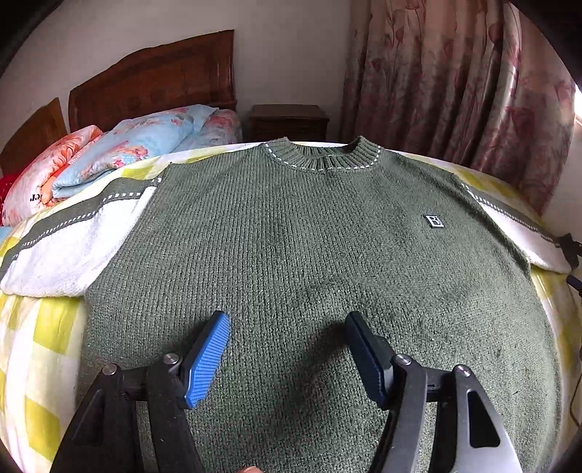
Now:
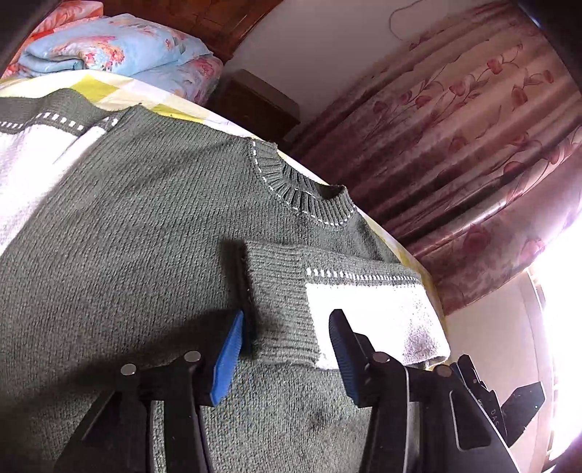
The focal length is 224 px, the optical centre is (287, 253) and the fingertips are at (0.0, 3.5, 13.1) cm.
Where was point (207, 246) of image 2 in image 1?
[250, 217]
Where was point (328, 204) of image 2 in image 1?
[352, 155]
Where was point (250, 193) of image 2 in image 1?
[276, 176]
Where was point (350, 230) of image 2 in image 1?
[385, 166]
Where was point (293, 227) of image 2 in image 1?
[323, 182]
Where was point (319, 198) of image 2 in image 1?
[341, 155]
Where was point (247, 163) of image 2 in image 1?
[267, 159]
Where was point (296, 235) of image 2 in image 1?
[328, 186]
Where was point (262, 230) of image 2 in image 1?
[294, 193]
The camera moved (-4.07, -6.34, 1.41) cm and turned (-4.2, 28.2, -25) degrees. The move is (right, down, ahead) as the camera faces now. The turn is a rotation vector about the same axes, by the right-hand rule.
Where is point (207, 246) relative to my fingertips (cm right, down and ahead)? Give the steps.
Same point in image 1: (250, 217)
Lens distortion: small
Corrected for the turn = (250, 217) rotated by (4.2, -28.2, 25) degrees = (147, 147)
Shift in y = 147 - 246 = -99 px
Pixels from centre = 147 - 253 = -106 px
Depth = (focal length · move down - pixels from centre · move ahead) / shift = (224 · (-6.34) - (-106) · 1.41) / (-99) = (-1420.16 - (-149.46)) / (-99) = -1270.7 / (-99) = 12.8 cm
Right of the camera ≈ -4.8 cm
Down from the camera ≈ -0.4 cm
From the fingertips = (right, down, depth) - fingertips = (-4.8, -0.4, 12.8) - (0.0, 3.5, 13.1) = (-4.8, -3.9, -0.3) cm
Between the fingers? no
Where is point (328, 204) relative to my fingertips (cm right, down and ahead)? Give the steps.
Same point in image 1: (352, 155)
Lens distortion: too large to triangulate
Estimated depth ≈ 24.2 cm
Right of the camera ≈ 4.5 cm
Down from the camera ≈ -5.5 cm
From the fingertips = (right, down, depth) - fingertips = (4.5, -5.5, 24.2) - (0.0, 3.5, 13.1) = (4.5, -9.0, 11.1) cm
Between the fingers? no
